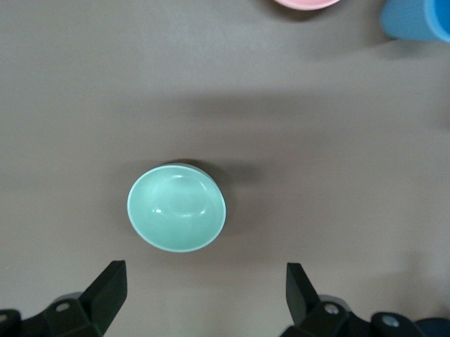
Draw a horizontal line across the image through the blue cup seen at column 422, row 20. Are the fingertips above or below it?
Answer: below
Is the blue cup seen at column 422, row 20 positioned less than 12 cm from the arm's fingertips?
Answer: no
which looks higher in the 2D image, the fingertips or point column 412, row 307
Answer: the fingertips
